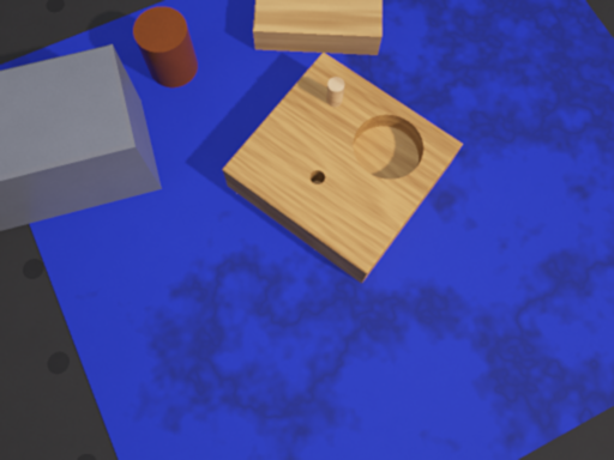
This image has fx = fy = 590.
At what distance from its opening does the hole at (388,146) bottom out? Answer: Approx. 1.1 cm
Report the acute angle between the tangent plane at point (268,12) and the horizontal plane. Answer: Approx. 0 degrees
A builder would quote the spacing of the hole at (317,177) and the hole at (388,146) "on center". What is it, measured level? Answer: Approx. 3.4 cm
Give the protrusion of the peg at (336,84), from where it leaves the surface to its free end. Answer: Approx. 1.3 cm
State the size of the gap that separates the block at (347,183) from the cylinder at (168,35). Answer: Approx. 4.9 cm
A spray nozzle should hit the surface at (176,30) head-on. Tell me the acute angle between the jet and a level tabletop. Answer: Approx. 90 degrees
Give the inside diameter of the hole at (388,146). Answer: Approx. 3.1 cm
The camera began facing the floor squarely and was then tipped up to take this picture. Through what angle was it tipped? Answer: Approx. 17 degrees
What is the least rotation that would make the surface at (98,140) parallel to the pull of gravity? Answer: Approx. 90 degrees
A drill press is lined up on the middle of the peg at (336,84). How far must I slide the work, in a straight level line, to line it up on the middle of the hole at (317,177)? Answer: Approx. 3.8 cm
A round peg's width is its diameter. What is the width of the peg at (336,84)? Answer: Approx. 0.7 cm
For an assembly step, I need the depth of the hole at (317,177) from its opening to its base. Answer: Approx. 1.3 cm
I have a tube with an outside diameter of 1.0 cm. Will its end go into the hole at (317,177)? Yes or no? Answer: No
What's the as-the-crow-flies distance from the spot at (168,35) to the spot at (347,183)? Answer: Approx. 10.3 cm
